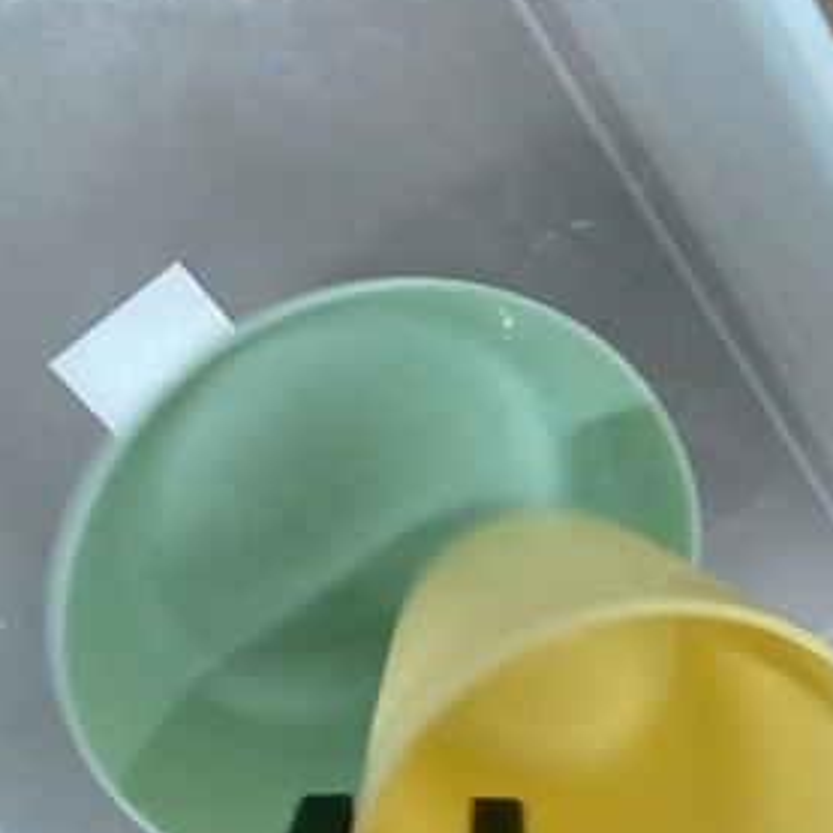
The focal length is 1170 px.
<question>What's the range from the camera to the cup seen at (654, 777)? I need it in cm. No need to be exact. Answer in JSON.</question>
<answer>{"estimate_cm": 22}</answer>
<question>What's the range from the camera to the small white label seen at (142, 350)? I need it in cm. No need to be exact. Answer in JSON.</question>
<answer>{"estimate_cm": 24}</answer>
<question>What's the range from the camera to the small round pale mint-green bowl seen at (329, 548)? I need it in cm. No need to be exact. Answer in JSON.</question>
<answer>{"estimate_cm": 25}</answer>
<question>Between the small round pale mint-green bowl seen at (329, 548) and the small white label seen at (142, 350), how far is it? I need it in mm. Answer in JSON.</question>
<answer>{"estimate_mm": 58}</answer>
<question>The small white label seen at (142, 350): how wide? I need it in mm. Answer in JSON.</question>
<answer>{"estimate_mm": 18}</answer>
